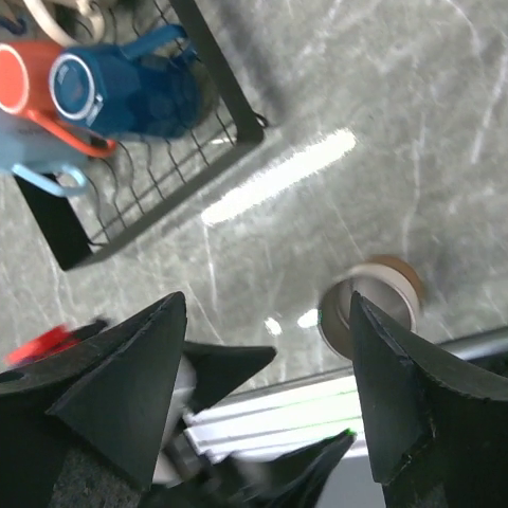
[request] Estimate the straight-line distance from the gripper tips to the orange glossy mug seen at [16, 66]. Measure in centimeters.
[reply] About 35.2 cm.
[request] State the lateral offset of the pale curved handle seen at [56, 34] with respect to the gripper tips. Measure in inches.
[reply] Left 7.6 in.
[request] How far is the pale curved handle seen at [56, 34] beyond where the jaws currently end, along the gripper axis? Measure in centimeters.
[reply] About 29.3 cm.
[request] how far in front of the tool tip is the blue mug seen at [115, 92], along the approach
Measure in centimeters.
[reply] About 21.7 cm.
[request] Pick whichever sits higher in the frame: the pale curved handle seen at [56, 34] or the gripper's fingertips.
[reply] The pale curved handle seen at [56, 34].
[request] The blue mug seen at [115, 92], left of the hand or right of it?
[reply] Left.
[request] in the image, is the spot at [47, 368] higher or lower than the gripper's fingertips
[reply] Lower.
